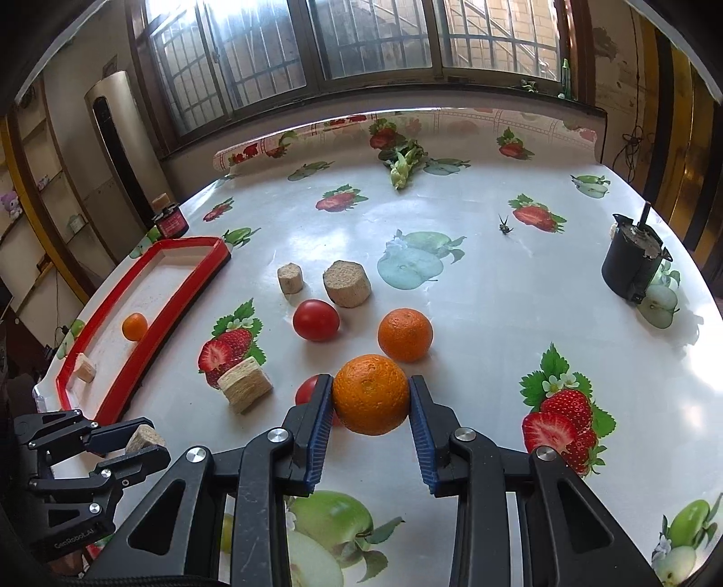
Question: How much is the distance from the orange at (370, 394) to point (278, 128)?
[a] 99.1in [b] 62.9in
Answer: b

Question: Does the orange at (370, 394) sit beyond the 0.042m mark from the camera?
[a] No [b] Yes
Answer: b

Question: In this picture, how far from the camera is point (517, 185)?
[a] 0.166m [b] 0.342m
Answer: b

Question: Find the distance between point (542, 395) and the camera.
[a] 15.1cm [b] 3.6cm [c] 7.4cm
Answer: a

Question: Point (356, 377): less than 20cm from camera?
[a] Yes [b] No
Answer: a

